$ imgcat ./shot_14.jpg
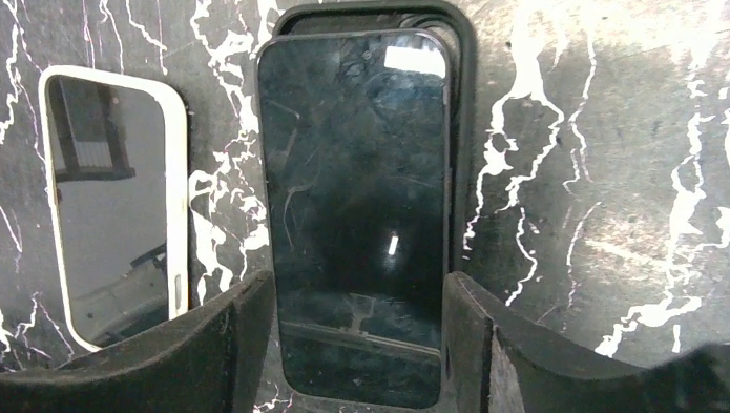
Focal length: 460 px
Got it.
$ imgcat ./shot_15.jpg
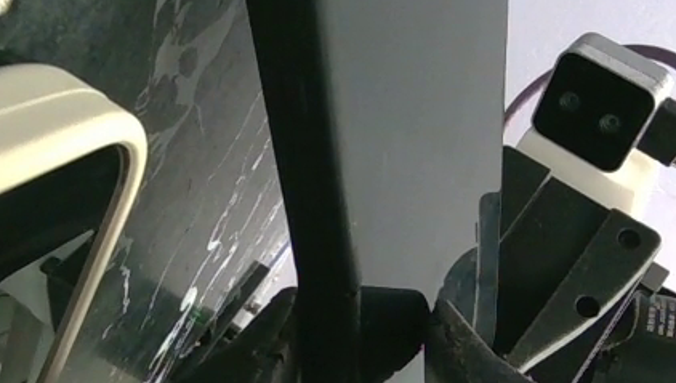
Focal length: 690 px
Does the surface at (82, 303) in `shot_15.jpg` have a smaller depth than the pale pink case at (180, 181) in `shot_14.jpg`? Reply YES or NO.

YES

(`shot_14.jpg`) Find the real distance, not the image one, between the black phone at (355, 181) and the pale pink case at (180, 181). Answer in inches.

~3.6 in

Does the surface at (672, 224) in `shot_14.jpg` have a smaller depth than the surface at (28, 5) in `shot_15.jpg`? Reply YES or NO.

NO

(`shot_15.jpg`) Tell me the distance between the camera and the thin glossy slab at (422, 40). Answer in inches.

~5.2 in

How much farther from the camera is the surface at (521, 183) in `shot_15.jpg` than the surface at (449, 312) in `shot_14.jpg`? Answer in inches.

5.3 in

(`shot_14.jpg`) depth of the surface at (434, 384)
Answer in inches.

~7.1 in

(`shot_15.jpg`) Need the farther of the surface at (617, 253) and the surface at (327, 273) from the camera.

the surface at (617, 253)

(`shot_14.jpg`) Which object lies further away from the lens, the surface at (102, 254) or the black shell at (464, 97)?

the surface at (102, 254)

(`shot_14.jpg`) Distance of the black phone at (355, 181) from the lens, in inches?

~6.6 in

